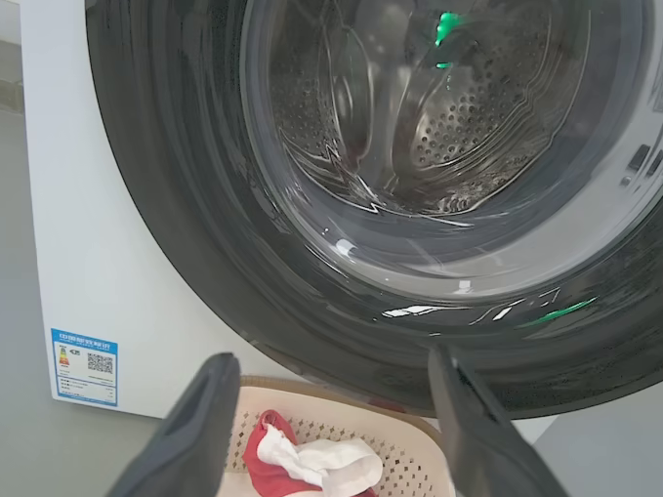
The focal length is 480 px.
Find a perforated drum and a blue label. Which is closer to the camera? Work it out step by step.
Perforated drum: pixel (468, 120), depth ≈ 38.2 cm
Blue label: pixel (87, 366), depth ≈ 49.7 cm
Compare the depths: 38.2 < 49.7
Answer: perforated drum
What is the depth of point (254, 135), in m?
0.359
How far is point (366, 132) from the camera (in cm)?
38.9
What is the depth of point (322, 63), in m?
0.354
